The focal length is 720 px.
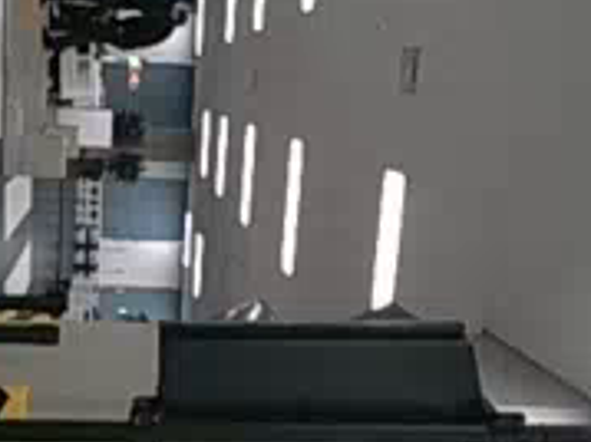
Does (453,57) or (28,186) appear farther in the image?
(28,186)

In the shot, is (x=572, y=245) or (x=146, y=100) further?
(x=146, y=100)

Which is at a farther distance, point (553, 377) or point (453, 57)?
point (453, 57)

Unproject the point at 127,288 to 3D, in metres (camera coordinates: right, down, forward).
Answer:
(-2.803, 1.128, 11.670)

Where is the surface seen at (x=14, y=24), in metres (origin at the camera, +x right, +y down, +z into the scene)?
(-2.542, -1.797, 6.168)

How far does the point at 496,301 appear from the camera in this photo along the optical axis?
3.265 meters

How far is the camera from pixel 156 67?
37.574ft

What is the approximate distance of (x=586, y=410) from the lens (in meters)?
2.577

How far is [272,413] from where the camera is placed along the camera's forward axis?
159.0cm

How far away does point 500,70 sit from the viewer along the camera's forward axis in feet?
10.928

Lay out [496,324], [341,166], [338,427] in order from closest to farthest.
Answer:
[338,427] < [496,324] < [341,166]

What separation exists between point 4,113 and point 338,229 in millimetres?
3082

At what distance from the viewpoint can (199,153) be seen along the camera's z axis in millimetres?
11088

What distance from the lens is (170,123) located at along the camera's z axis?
11613 mm

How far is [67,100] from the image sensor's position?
31.340ft

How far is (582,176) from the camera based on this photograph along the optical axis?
9.031 ft

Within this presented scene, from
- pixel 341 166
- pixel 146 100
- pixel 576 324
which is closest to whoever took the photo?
pixel 576 324

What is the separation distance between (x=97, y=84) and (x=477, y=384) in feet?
27.524

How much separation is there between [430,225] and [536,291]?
987 mm

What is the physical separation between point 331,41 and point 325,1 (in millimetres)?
475

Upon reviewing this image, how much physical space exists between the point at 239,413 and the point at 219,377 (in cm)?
8.8

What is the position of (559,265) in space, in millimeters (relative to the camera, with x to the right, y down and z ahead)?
(949, 163, 2856)

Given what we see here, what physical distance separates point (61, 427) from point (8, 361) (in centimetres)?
106.3
